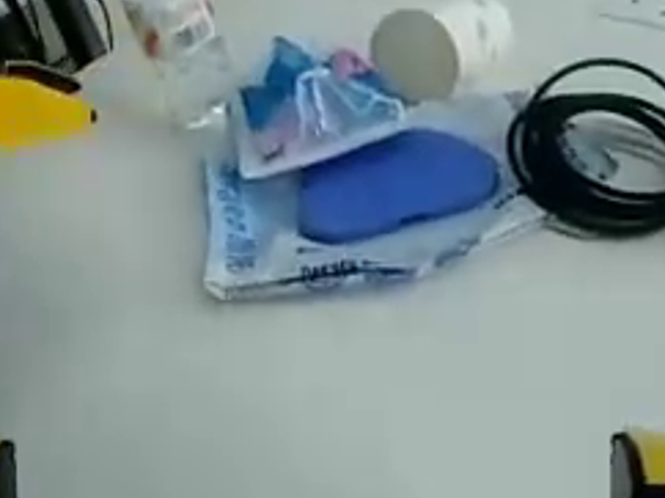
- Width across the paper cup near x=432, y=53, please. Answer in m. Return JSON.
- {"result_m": 0.052}
